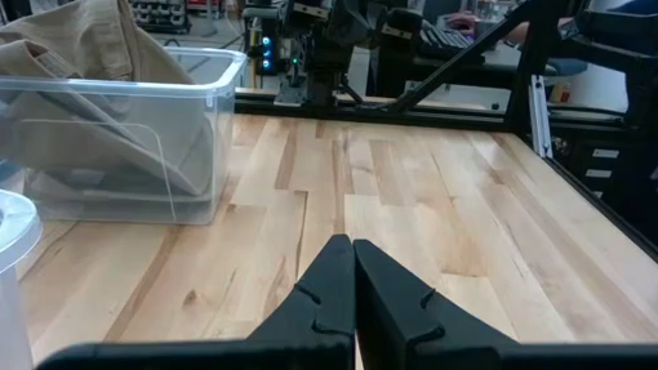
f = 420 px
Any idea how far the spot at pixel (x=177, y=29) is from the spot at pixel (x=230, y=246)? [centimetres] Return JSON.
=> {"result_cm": 409.5}
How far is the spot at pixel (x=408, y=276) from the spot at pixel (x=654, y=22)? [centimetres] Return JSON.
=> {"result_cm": 74.9}
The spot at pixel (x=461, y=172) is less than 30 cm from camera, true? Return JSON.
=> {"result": false}
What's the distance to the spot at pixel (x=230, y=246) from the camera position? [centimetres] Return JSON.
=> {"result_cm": 38.3}
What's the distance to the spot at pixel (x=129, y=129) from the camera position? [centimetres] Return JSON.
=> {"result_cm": 39.9}
